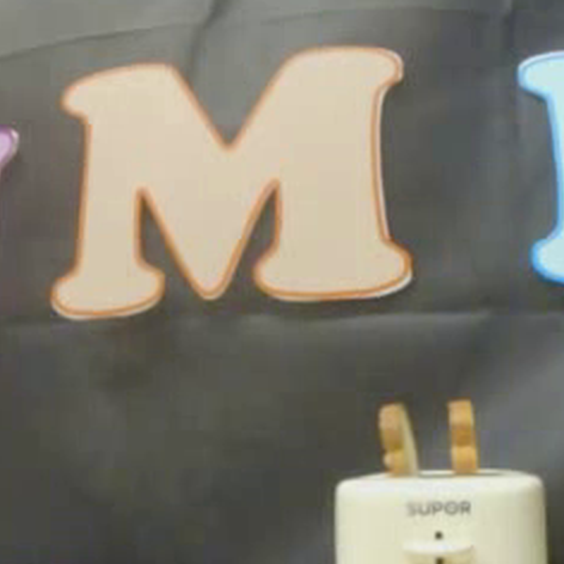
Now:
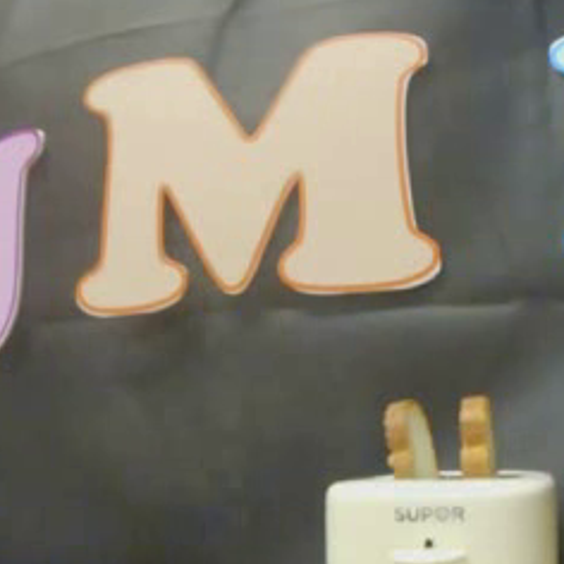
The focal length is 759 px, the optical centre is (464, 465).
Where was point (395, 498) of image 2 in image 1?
[404, 493]
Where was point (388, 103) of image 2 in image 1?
[364, 117]
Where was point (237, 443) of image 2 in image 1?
[211, 444]
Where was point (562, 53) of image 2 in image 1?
[530, 73]
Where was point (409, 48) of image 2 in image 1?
[385, 63]
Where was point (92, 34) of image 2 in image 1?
[68, 36]
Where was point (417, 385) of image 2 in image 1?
[392, 390]
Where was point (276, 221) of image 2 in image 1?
[252, 228]
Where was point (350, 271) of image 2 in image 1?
[324, 278]
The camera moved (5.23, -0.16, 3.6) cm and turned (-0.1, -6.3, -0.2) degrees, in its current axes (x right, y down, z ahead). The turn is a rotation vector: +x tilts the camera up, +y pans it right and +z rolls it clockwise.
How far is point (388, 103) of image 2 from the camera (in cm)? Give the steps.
In image 1: (364, 117)
Lens distortion: too large to triangulate
Depth ≈ 69.0 cm
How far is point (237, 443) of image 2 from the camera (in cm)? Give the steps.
In image 1: (211, 444)
Lens distortion: too large to triangulate
Depth ≈ 74.4 cm
